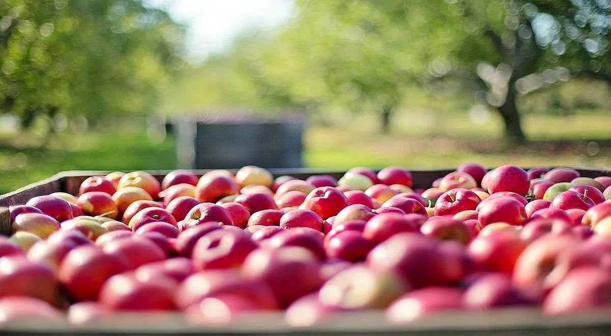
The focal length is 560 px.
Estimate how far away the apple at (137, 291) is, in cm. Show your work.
Edges: (100, 291), (175, 291)
True span ~ 17.2 cm
Span in the image = 175 - 100 = 75 px
Depth = focal length * true span / span in the image = 560 * 17.2 / 75 = 128.4 cm
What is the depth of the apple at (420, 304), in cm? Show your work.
Edges: (386, 313), (462, 293)
True span ~ 16.7 cm
Span in the image = sqrt((462 - 386)**2 + (313 - 293)**2) = 79 px
Depth = focal length * true span / span in the image = 560 * 16.7 / 79 = 118.4 cm
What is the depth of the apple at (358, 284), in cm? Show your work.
Edges: (320, 288), (409, 288)
True span ~ 19.9 cm
Span in the image = 409 - 320 = 89 px
Depth = focal length * true span / span in the image = 560 * 19.9 / 89 = 125.2 cm
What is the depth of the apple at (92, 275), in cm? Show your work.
Edges: (73, 297), (118, 255)
True span ~ 15.9 cm
Span in the image = sqrt((118 - 73)**2 + (297 - 255)**2) = 62 px
Depth = focal length * true span / span in the image = 560 * 15.9 / 62 = 143.6 cm
